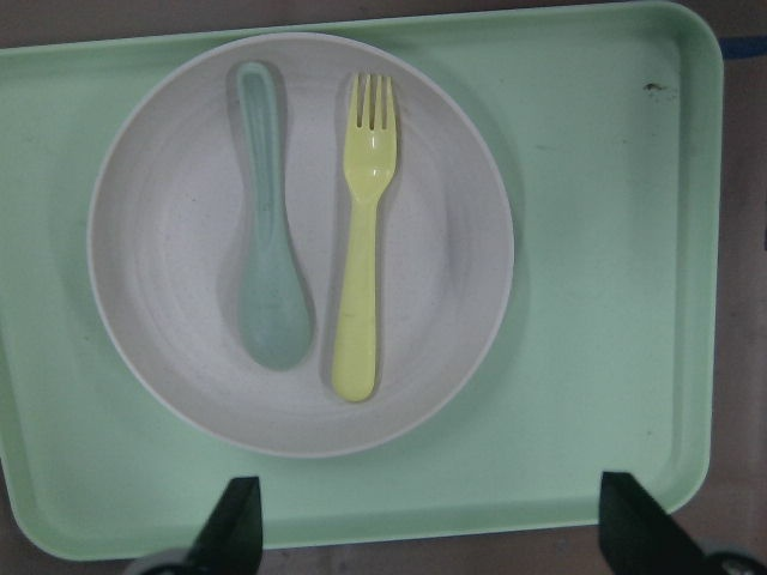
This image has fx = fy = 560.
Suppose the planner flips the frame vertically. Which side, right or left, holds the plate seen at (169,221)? Left
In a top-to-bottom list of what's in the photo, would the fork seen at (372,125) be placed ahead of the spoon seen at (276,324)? Yes
